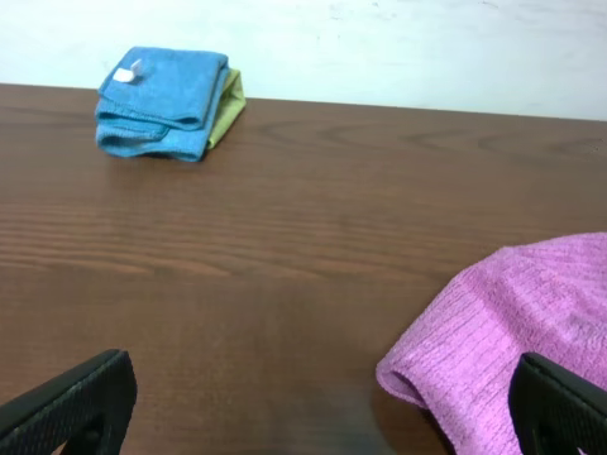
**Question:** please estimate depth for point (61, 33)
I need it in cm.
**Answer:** around 57.1 cm

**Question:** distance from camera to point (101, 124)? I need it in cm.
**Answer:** around 43.1 cm

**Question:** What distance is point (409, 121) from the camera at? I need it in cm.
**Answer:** around 57.2 cm

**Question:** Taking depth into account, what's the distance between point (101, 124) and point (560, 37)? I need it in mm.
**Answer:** around 609 mm

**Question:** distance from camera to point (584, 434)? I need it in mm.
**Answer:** around 68 mm

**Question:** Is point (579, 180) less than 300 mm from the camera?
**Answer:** no

